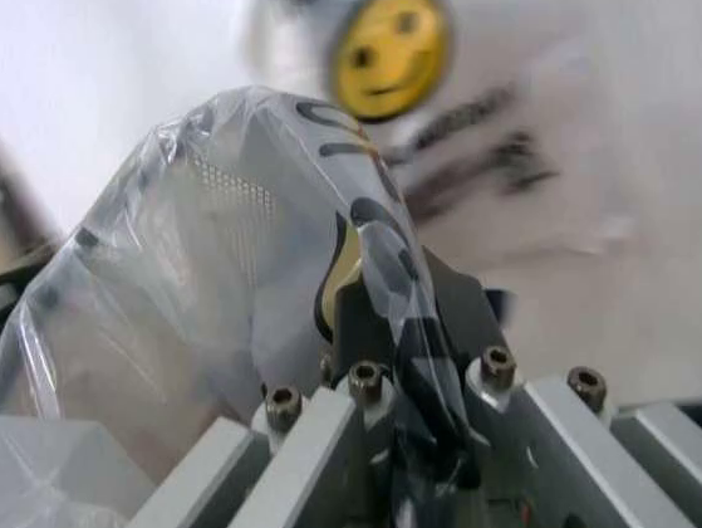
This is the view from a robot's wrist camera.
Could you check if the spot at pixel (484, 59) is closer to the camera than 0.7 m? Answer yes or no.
Yes
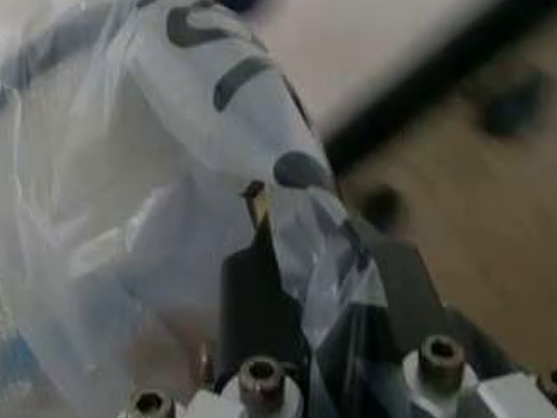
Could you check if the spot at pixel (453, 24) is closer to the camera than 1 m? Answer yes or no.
Yes
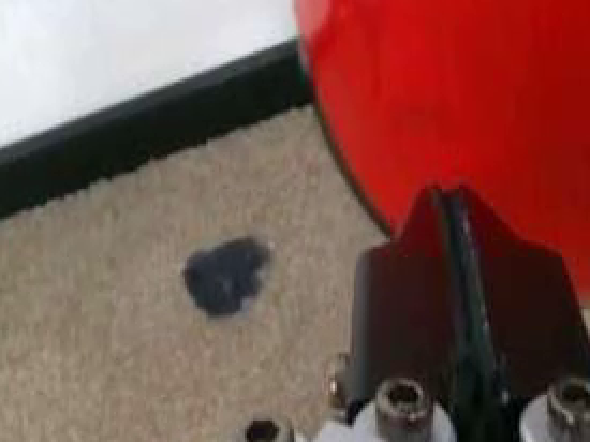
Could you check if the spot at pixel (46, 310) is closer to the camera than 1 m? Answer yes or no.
Yes
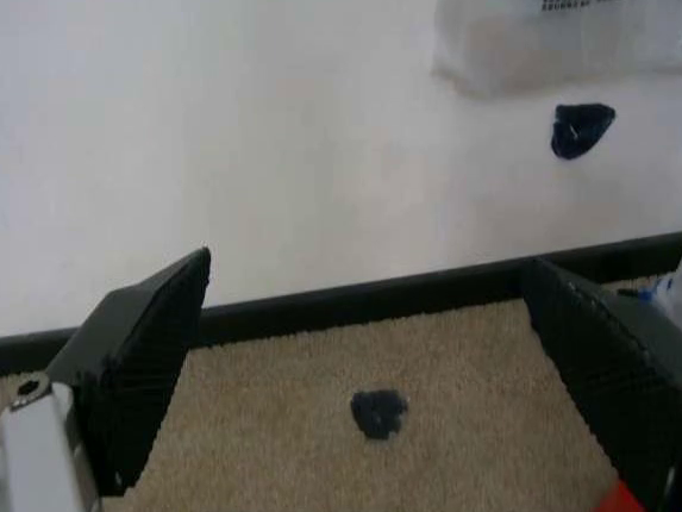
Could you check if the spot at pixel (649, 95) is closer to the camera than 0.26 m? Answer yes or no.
No
